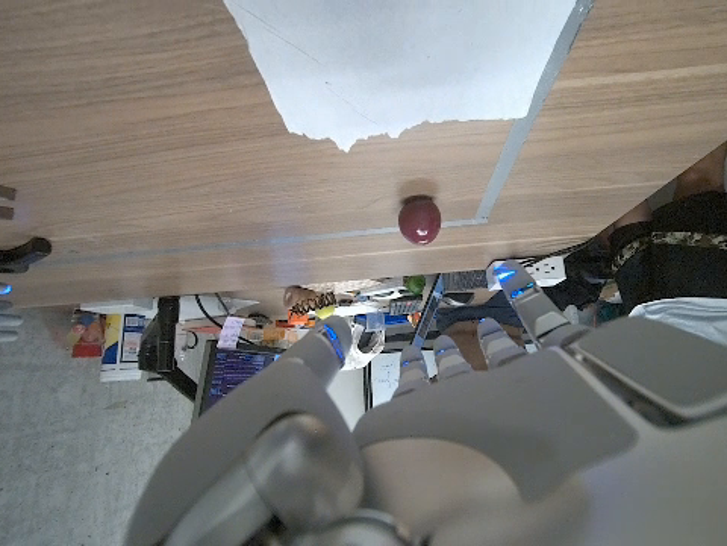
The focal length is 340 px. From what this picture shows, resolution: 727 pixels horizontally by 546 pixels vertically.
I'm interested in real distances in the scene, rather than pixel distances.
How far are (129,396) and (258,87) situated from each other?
1.562 metres

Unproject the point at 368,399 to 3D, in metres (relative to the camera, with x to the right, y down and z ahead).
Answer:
(0.043, 0.756, 2.143)

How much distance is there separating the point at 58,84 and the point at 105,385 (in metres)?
1.406

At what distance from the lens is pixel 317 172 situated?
0.355 m

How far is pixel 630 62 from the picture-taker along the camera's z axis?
0.754 feet

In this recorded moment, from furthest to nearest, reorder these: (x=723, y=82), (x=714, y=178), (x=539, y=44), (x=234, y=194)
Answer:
1. (x=714, y=178)
2. (x=234, y=194)
3. (x=723, y=82)
4. (x=539, y=44)

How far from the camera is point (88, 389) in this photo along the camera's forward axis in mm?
1261

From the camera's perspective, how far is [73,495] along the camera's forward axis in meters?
1.164

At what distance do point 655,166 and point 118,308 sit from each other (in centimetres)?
117.8

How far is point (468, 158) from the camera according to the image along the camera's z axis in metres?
0.335

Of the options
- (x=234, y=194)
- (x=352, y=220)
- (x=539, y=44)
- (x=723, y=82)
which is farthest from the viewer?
(x=352, y=220)

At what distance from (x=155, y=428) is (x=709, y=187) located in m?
2.346

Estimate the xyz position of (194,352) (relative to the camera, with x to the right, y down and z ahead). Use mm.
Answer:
(-773, 344, 1619)

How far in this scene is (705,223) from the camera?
41.74 inches

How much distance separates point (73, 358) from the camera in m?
1.223

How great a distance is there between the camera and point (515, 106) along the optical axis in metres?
0.268

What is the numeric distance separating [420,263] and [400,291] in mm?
355

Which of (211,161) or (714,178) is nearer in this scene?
(211,161)

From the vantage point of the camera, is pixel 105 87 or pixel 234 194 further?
pixel 234 194

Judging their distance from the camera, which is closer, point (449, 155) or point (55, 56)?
point (55, 56)

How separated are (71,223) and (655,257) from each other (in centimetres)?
163.6

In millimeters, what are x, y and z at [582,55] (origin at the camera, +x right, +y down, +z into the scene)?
(151, -137, 225)

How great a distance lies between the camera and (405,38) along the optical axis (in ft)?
0.705
